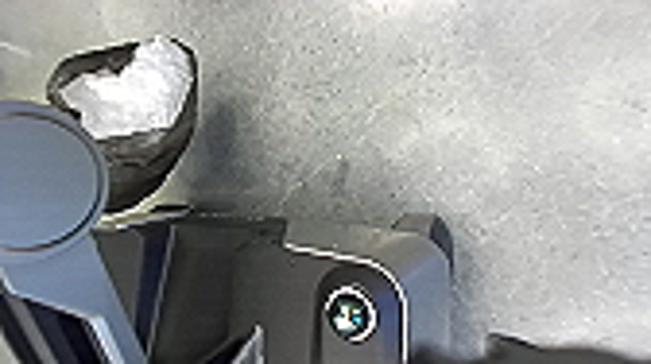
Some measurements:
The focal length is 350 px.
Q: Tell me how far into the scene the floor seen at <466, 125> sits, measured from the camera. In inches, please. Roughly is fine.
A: 22 inches
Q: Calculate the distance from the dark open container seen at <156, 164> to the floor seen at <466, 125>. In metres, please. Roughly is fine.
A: 0.51 metres
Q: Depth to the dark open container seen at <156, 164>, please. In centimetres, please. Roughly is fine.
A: 58 centimetres
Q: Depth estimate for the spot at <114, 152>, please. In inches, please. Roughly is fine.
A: 22 inches
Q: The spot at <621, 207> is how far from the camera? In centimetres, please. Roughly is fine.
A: 47 centimetres
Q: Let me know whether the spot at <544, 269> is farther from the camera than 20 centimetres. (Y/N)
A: Y
